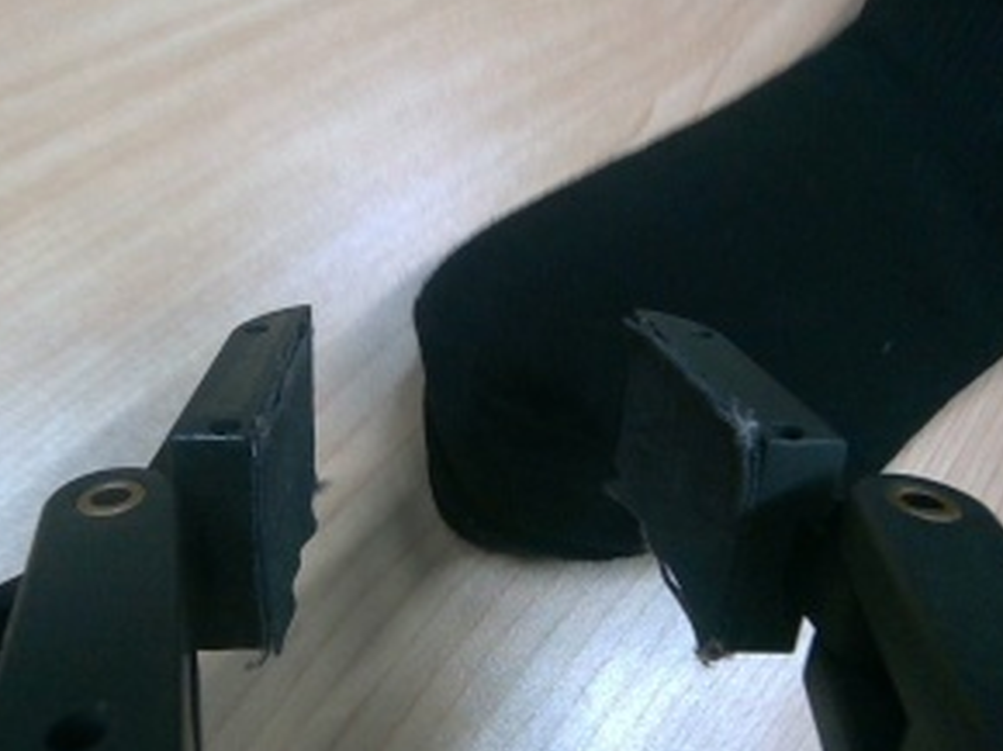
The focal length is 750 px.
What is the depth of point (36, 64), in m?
0.162
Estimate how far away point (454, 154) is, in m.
0.168
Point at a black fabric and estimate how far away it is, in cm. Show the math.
Pixel: (887, 212)
Opposite edges: (711, 118), (920, 423)
Apparent size = sqrt((920 - 711)^2 + (423 - 118)^2) = 370 px
Physical size ≈ 8.1 cm
Distance = focal length * physical size / apparent size = 750 * 8.1 / 370 = 16.4 cm
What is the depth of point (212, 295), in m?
0.145
